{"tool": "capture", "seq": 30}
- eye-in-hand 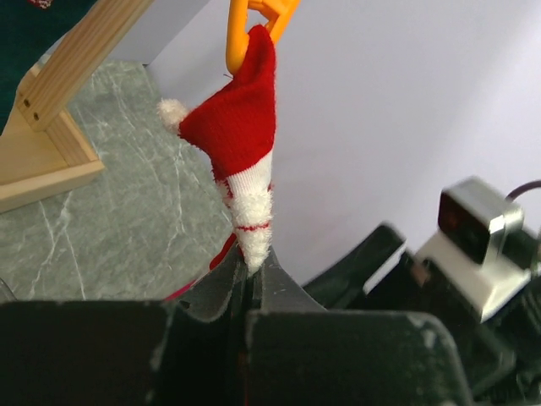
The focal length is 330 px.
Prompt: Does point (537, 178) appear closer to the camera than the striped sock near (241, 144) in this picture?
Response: No

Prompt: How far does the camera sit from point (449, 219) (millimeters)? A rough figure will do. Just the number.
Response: 215

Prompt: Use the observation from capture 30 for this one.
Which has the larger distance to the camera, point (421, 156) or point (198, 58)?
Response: point (198, 58)

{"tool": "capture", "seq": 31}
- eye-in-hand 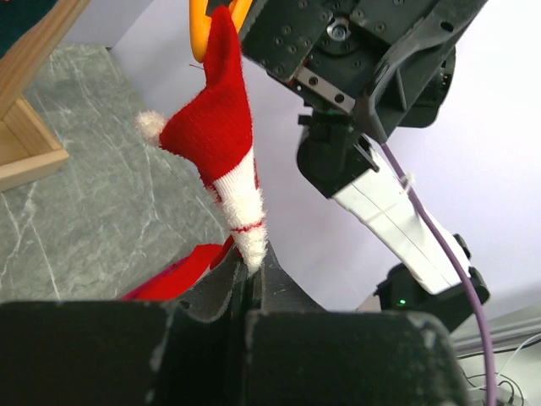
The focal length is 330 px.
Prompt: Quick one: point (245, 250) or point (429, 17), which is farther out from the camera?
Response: point (429, 17)

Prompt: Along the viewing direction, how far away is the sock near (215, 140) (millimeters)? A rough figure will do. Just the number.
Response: 89

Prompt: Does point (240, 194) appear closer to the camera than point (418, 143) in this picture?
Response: Yes

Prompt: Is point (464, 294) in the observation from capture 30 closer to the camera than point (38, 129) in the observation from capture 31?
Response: Yes

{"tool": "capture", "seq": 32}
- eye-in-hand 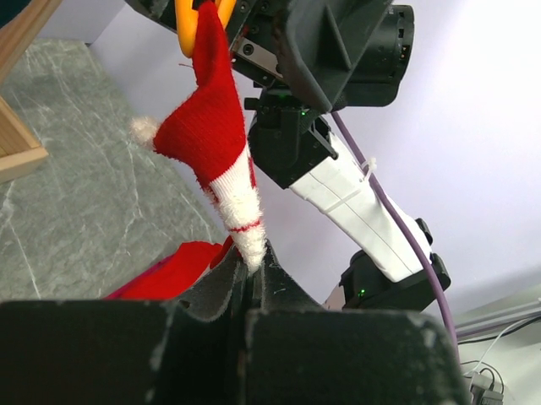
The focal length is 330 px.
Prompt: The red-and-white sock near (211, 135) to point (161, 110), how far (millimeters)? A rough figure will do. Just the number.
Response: 750

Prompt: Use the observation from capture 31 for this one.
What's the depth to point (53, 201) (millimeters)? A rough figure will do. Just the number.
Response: 487

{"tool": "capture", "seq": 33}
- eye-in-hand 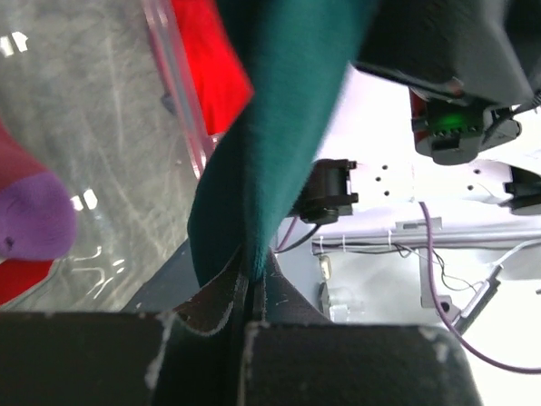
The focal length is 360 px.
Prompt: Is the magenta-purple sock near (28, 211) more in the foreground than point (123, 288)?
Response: Yes

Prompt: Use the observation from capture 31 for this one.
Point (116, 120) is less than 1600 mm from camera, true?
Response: Yes

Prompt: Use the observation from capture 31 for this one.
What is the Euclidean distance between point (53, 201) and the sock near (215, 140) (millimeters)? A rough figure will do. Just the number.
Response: 502

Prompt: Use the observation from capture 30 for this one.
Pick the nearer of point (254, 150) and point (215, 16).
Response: point (254, 150)

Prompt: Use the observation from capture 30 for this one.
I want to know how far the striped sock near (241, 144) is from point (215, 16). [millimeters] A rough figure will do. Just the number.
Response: 733

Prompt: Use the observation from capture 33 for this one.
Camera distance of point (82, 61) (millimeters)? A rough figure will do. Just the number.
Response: 266

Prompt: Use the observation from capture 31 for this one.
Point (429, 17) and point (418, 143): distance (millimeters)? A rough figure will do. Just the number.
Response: 535

